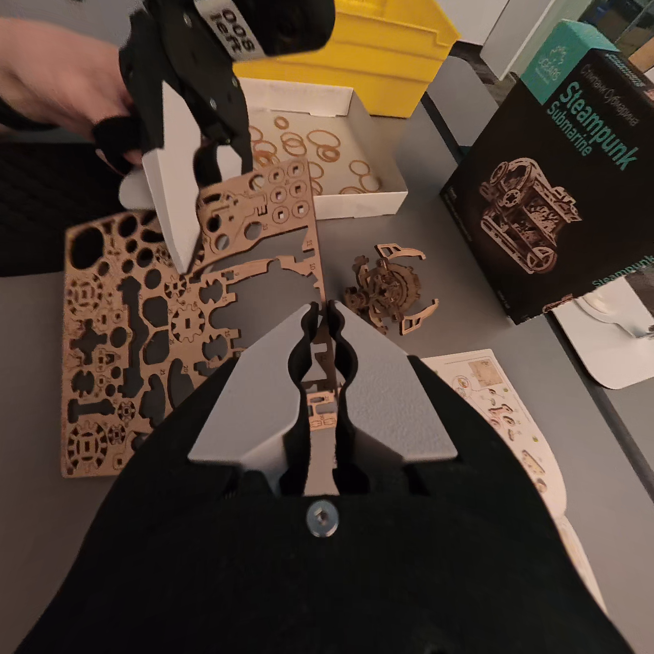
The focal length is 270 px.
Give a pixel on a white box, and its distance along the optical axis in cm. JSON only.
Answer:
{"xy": [364, 208], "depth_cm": 30.8}

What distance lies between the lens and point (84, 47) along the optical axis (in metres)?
0.16

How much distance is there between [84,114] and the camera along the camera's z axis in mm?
168

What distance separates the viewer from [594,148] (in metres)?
0.21

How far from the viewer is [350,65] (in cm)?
33.5

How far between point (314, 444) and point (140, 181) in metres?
0.21

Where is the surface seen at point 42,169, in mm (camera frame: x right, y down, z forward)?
(-239, -132, 230)

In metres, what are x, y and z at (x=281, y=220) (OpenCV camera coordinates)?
(-0.025, -0.059, 0.153)

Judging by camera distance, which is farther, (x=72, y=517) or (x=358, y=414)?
(x=72, y=517)

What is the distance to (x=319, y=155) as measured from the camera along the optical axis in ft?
1.13

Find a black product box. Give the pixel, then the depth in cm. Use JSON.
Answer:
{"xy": [548, 194], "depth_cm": 25.0}

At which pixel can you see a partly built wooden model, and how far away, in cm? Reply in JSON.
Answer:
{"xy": [385, 290], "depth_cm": 22.2}

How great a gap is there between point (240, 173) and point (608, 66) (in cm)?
27.9

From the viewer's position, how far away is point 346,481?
8.12 inches

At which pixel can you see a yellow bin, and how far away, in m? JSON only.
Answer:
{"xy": [371, 53], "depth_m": 0.328}

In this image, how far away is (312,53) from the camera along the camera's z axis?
316 millimetres

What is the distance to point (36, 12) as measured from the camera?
0.33 meters

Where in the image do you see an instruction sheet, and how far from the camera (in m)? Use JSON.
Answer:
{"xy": [495, 407], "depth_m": 0.252}

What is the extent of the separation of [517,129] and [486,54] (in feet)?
11.41

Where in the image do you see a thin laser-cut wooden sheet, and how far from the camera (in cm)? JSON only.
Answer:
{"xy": [106, 354], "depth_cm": 16.4}

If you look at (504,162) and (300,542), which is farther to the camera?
(504,162)

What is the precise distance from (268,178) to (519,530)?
0.18 m

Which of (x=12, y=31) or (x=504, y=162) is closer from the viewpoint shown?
(x=12, y=31)
